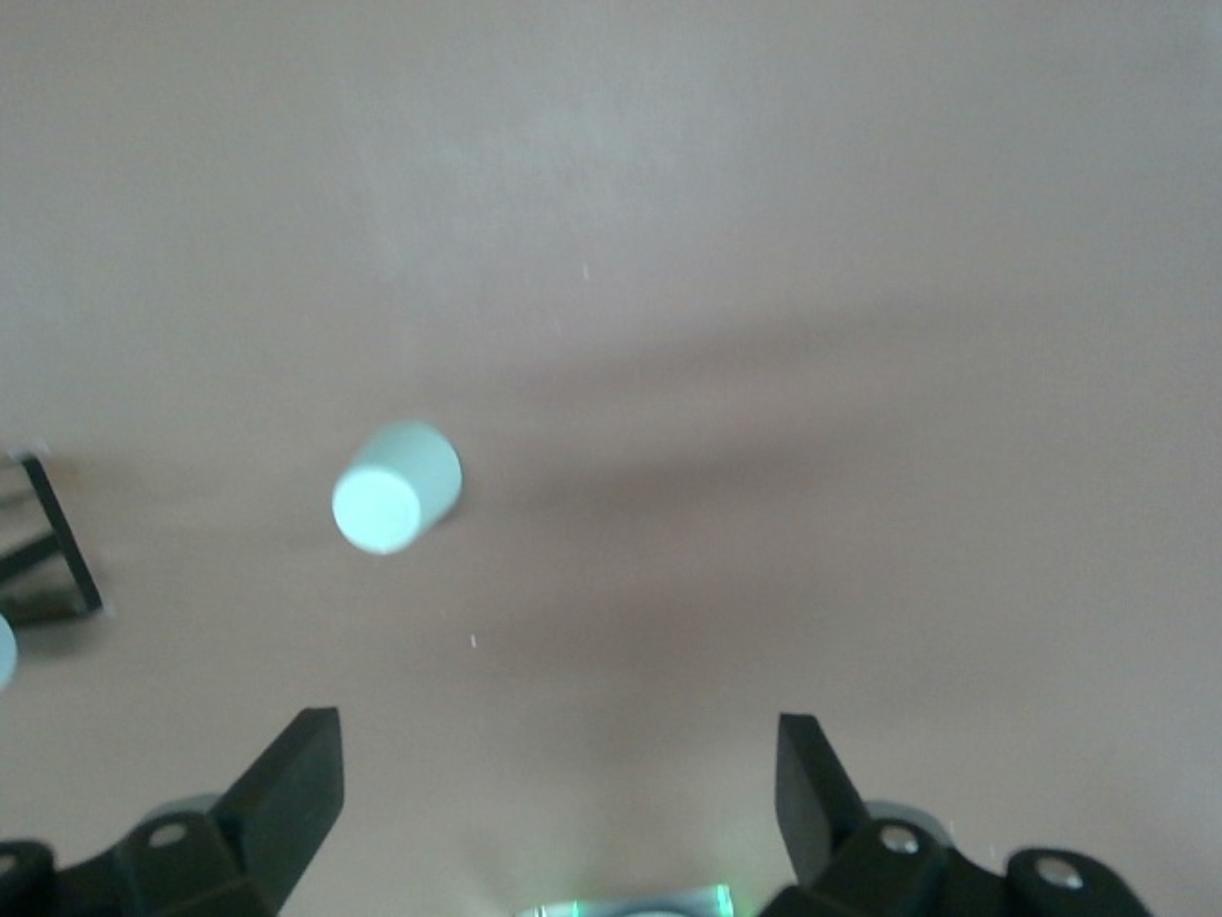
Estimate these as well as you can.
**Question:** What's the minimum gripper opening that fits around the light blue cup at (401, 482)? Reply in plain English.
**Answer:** Approximately 6.7 centimetres.

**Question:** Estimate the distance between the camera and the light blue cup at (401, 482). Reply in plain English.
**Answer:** Estimated at 46.1 centimetres.

